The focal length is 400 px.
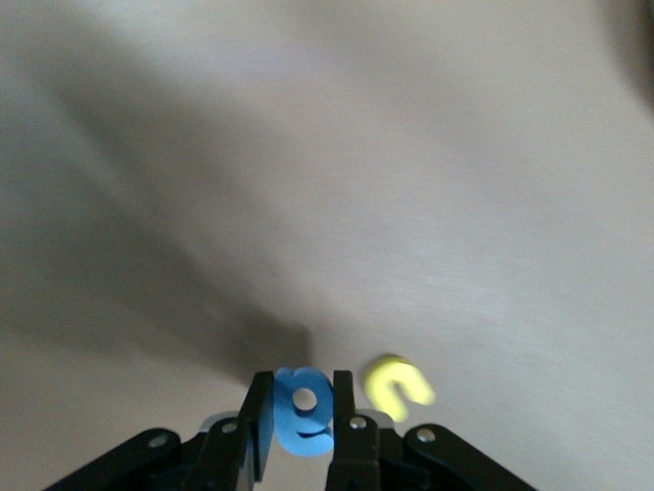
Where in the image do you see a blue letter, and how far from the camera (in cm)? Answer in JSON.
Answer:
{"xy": [302, 411], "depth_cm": 14.9}

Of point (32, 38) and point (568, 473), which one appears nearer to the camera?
point (32, 38)

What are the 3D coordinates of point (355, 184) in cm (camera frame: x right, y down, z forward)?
(1.1, -2.8, 17.5)

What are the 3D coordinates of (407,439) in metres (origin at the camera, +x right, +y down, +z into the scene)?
(0.021, 0.053, 0.108)

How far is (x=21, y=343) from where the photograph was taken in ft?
0.563

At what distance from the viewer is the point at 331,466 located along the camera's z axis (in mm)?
91

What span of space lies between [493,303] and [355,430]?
102mm

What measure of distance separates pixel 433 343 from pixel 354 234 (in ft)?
0.207

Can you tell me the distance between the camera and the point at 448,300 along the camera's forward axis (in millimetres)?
182

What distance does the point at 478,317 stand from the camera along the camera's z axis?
184mm

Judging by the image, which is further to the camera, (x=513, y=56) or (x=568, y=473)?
(x=568, y=473)

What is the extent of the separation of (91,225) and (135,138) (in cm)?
4.2

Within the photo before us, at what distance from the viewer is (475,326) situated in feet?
0.605

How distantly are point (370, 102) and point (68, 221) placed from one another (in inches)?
5.50

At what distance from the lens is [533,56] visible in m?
0.174

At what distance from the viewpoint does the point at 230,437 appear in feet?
0.364

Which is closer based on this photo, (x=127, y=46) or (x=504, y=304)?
(x=127, y=46)

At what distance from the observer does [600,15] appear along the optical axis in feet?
0.572
